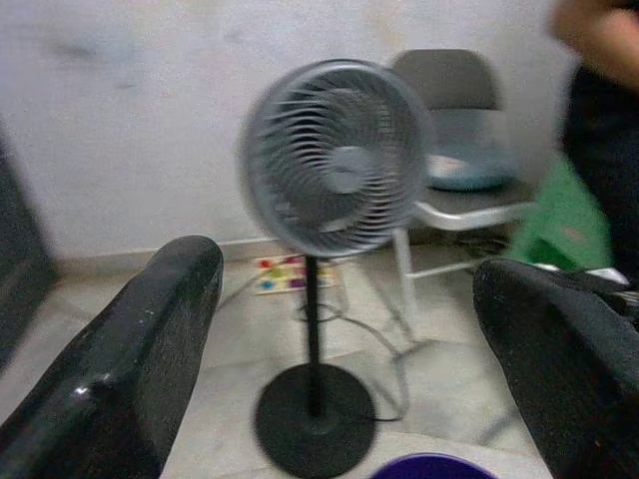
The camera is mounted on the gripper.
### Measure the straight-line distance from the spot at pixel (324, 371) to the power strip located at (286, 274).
41.9 cm

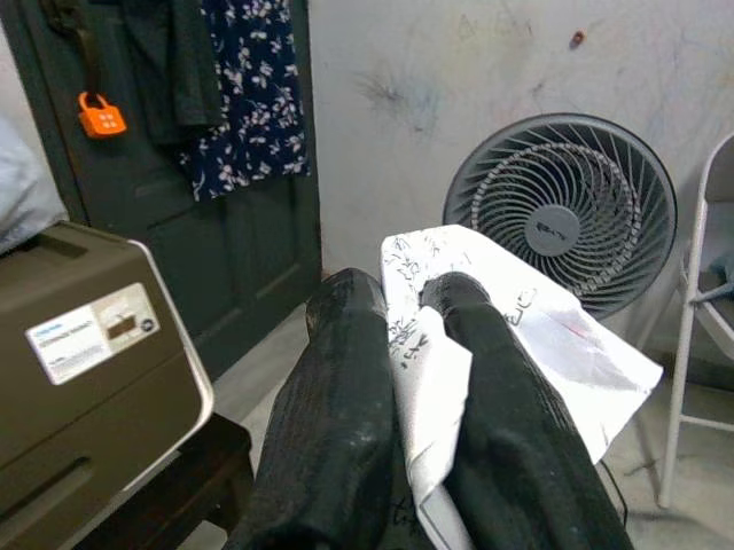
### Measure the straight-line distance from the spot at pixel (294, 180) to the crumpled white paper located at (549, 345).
138.0 cm

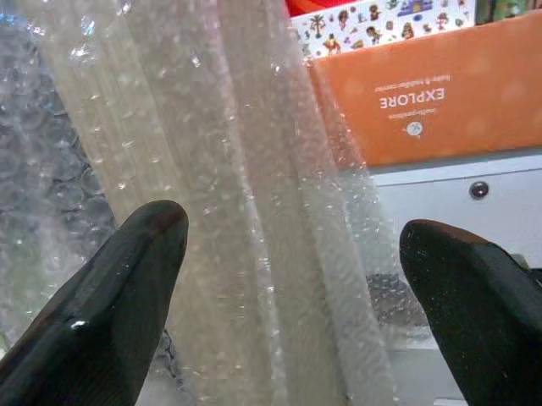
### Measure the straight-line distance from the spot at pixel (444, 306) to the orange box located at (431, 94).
35.5 cm

